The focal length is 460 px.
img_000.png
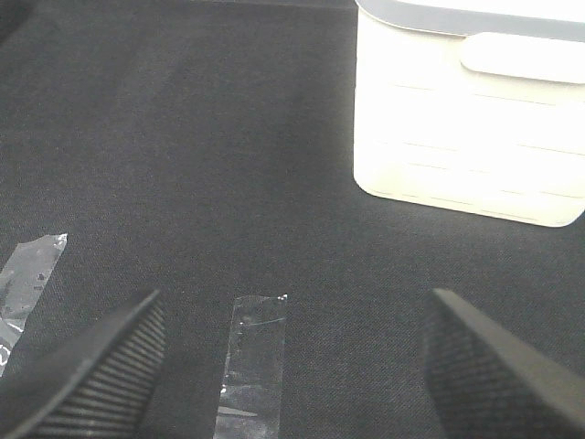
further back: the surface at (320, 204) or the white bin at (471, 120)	the surface at (320, 204)
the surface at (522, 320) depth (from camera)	37.1 cm
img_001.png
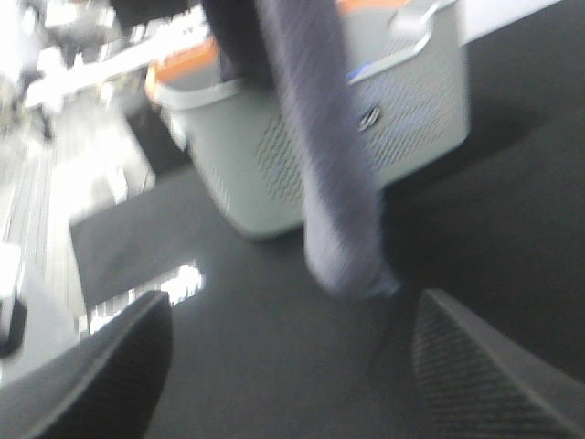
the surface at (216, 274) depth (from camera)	47.7 cm
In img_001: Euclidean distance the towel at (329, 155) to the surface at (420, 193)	31.7 cm
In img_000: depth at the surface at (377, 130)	37.4 cm
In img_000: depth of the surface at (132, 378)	9.9 cm
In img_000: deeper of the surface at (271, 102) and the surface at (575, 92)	the surface at (271, 102)
